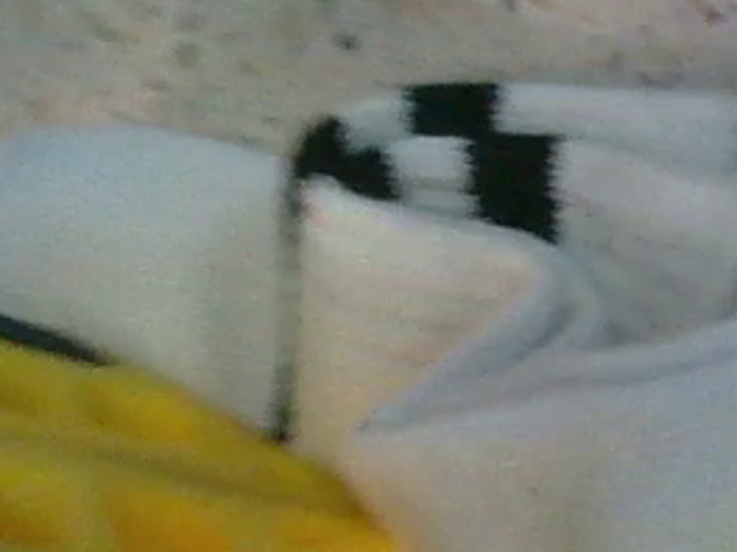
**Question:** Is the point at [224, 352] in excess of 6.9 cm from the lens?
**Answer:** Yes

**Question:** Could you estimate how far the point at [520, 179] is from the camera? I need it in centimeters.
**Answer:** Roughly 10.4 cm from the viewpoint.

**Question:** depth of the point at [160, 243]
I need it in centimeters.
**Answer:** Approximately 12.2 cm.

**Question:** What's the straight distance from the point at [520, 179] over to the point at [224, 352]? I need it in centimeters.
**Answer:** 3.9 cm or so.

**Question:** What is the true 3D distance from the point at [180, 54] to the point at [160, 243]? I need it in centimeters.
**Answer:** Roughly 2.3 cm.

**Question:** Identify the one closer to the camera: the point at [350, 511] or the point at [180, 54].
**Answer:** The point at [350, 511], by the look of it.

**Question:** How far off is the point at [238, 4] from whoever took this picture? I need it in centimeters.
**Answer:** 12.6 cm from the camera.

